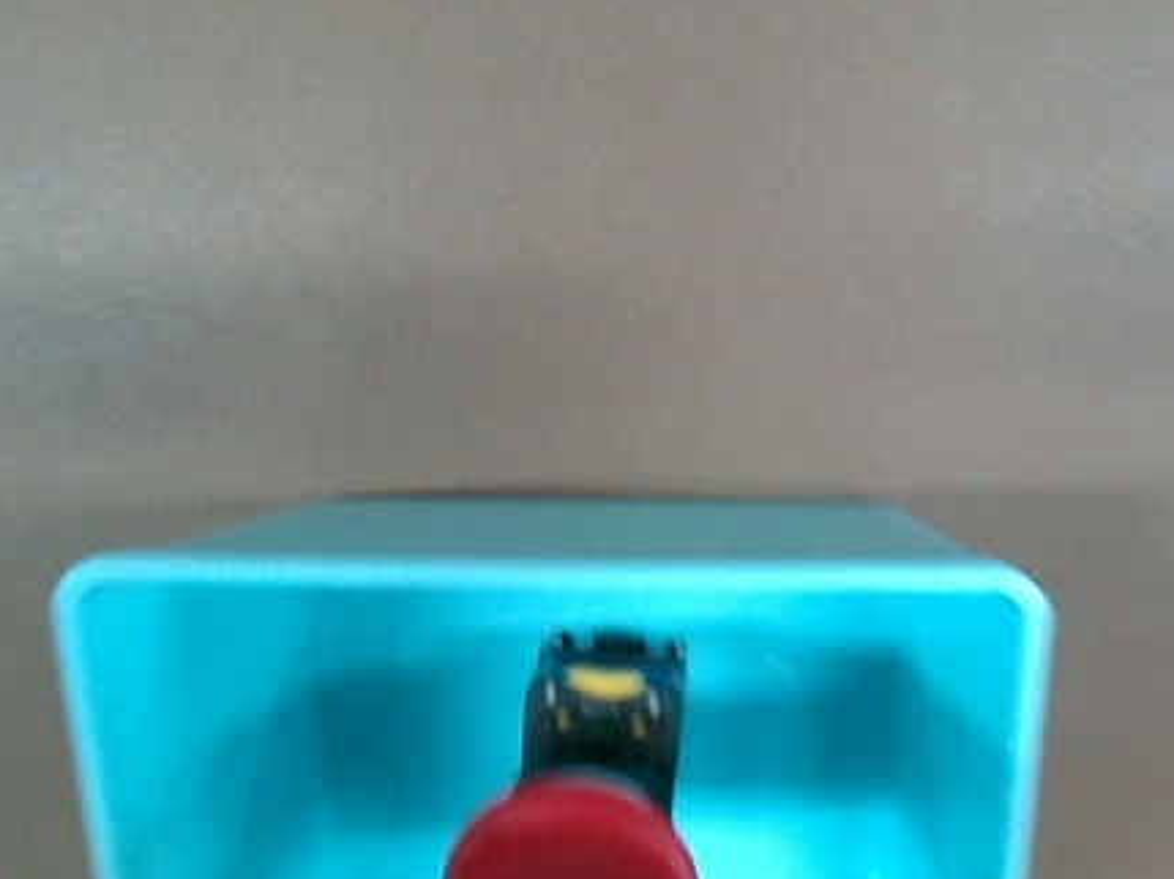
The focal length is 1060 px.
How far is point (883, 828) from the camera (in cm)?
23.2
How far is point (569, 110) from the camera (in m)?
0.200
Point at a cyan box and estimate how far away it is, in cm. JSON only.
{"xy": [296, 681], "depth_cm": 21.7}
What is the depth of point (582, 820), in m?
0.149
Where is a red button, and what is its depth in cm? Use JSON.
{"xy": [569, 877], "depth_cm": 15.1}
